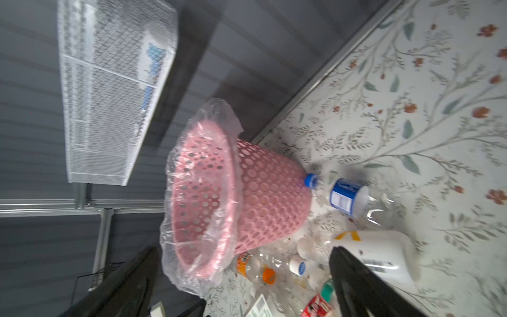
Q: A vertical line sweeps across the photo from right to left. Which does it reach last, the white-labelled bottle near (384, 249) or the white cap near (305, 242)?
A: the white cap
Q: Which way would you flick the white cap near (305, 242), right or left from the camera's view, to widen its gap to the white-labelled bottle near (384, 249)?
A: left
